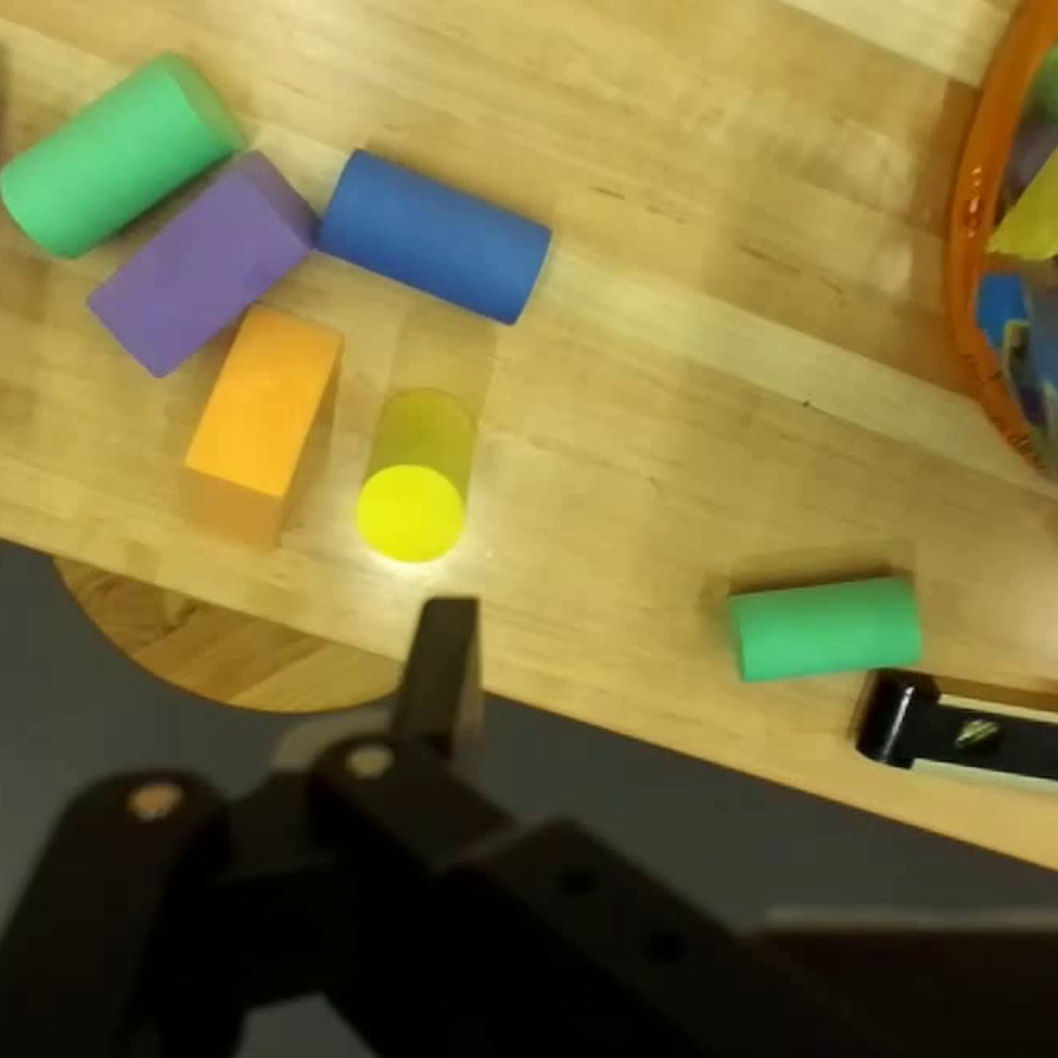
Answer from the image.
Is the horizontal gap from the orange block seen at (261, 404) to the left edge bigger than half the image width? no
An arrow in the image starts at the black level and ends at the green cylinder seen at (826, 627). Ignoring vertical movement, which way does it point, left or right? left
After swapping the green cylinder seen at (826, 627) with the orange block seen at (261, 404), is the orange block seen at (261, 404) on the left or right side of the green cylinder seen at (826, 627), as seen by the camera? right
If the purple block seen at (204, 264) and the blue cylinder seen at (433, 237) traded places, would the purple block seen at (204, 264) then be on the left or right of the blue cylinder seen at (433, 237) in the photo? right
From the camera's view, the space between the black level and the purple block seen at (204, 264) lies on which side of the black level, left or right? left
